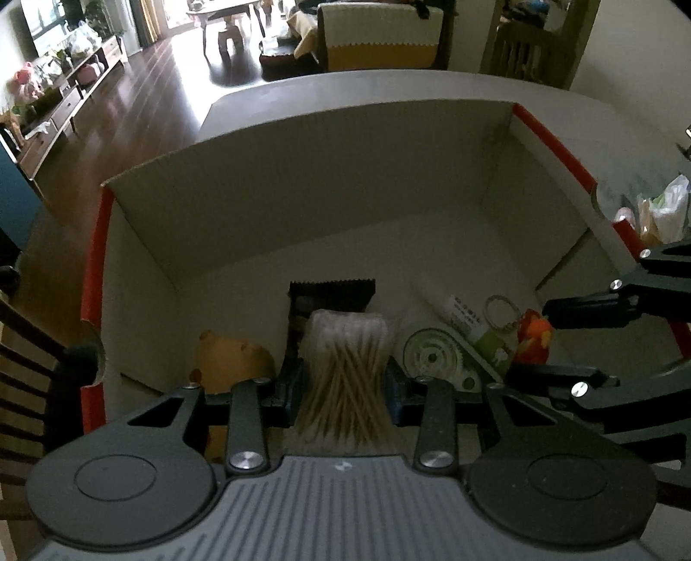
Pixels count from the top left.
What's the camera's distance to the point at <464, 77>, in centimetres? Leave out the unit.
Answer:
41.5
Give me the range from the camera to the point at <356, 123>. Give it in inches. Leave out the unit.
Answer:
6.8
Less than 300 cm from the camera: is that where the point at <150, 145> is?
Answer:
yes
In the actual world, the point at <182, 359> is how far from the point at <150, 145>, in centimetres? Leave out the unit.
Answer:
188.1
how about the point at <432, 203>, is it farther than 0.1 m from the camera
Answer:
yes
